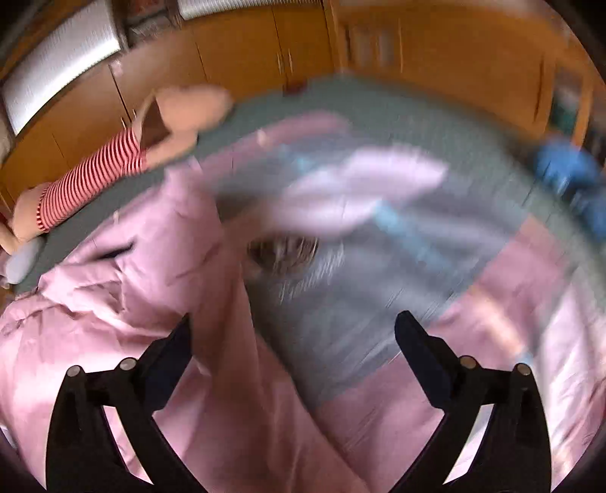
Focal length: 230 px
What's the range from the camera to the striped sheet @ <379, 284> in centimetres? A rough figure will do. Tell me briefly.
Roughly 20 cm from the viewpoint.
Distance of the spot at pixel <464, 306> from the lens in centimetres? A rough figure will do. Tell me briefly.
That's 16 cm.
Of the two, the spot at pixel <347, 415> and the spot at pixel <256, 225>, which one is farther back? Tell me briefly.
The spot at pixel <256, 225> lies farther out.
What's the distance to the spot at pixel <373, 323> from the camera position in centimetres? A rough figure will do. Tell me briefly.
Somewhere near 17 cm.
Any idea how far the striped sheet @ <379, 284> is from the spot at pixel <347, 415> in centimetres? A rough figure will do. Tell me briefly.
Straight line: 11 cm.
For this image, is the spot at pixel <262, 204> less than 12 cm away from the camera? True or false?
false
What depth would a depth sensor at the camera report for the spot at pixel <378, 308> in centimetres? A rough figure will do. Tell me briefly.
Its depth is about 18 cm.
